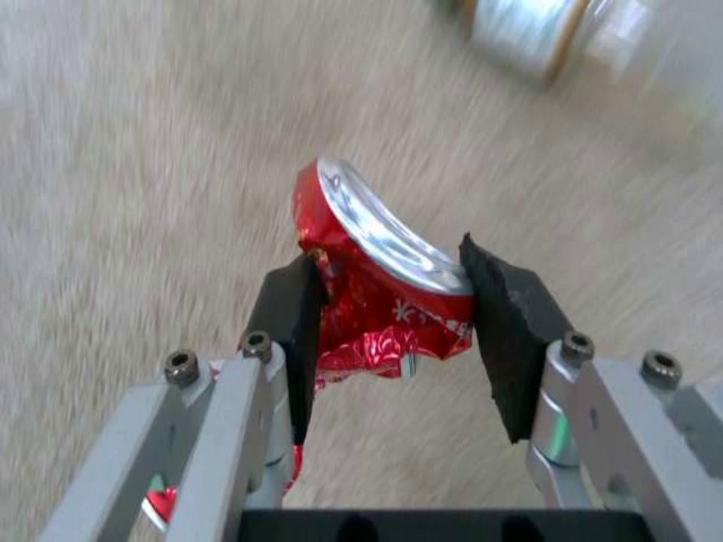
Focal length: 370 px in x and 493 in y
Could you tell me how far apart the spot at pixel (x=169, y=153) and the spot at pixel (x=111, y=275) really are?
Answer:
Approximately 8.1 centimetres.
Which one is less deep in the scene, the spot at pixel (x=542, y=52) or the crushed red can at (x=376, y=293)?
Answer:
The crushed red can at (x=376, y=293) is in front.
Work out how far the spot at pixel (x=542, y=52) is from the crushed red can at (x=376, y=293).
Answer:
Around 14.4 centimetres, point to point.
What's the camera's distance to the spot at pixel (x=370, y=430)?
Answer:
Roughly 21.0 centimetres.
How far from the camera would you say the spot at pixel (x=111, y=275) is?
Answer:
27.1 centimetres.
